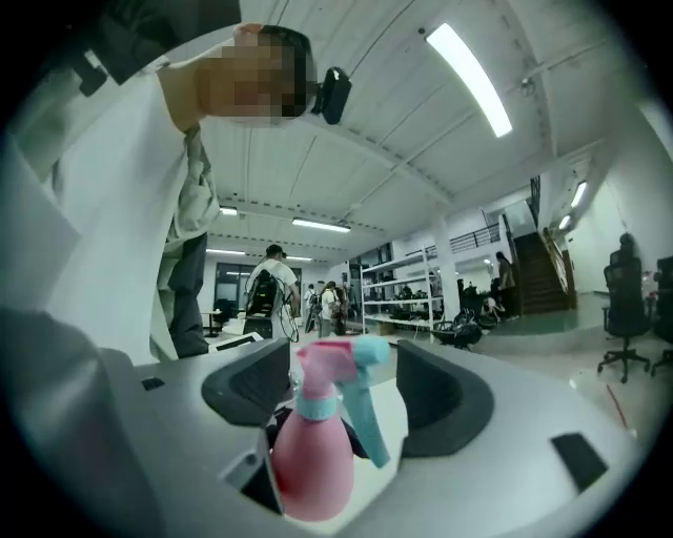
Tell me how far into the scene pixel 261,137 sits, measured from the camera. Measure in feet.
roughly 5.0ft
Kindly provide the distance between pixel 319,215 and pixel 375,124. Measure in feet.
roughly 7.4ft
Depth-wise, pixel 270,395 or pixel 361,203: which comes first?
pixel 270,395
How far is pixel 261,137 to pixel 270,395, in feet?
roughly 7.9ft
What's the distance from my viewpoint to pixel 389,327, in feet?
roughly 12.6ft
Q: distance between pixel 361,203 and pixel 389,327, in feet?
roughly 10.1ft
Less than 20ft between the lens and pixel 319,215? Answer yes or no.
yes
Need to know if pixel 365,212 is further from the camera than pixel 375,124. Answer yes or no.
yes
